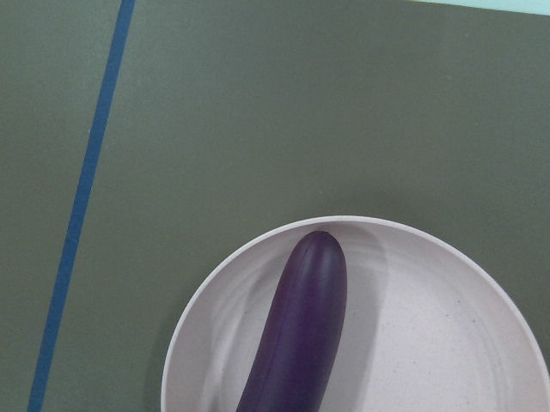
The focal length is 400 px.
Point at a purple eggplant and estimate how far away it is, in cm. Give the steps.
Position in the image: (293, 364)
Edges: (268, 317), (339, 340)
Apparent span = √((339 - 268)² + (340 - 317)²) = 75 px
True span ≈ 3.8 cm
Distance = focal length · true span / apparent span = 400 · 3.8 / 75 = 20.3 cm
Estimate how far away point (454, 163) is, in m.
0.23
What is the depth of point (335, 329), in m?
0.20
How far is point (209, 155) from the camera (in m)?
0.26
